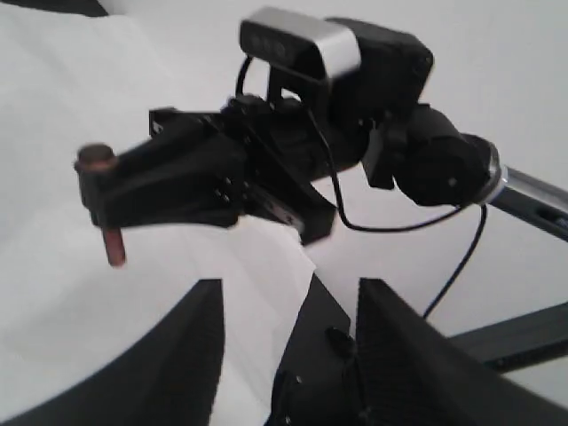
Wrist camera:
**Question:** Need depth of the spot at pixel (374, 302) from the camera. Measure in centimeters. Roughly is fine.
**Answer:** Maybe 10 centimeters.

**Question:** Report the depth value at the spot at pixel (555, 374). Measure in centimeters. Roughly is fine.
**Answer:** That's 74 centimeters.

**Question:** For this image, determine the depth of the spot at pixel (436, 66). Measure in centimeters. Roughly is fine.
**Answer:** Its depth is about 66 centimeters.

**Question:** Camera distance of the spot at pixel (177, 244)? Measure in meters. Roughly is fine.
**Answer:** Roughly 0.55 meters from the viewpoint.

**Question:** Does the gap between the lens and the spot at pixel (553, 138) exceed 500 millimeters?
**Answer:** yes

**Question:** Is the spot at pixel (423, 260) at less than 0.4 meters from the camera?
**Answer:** no

